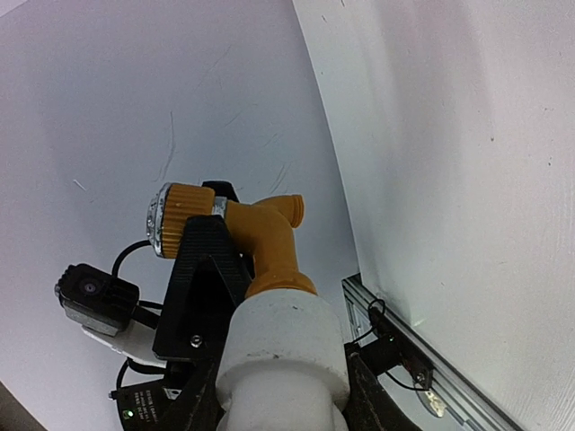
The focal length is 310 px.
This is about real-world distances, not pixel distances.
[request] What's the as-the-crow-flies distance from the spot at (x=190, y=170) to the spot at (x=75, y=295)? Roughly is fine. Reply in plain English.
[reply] My estimate is 38 cm.
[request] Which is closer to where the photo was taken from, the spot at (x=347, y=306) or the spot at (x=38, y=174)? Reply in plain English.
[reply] The spot at (x=38, y=174) is the nearer one.
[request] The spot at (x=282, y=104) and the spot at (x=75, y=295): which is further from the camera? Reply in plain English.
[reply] The more distant is the spot at (x=282, y=104).
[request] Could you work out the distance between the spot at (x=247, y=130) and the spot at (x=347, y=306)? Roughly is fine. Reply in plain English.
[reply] 45 cm
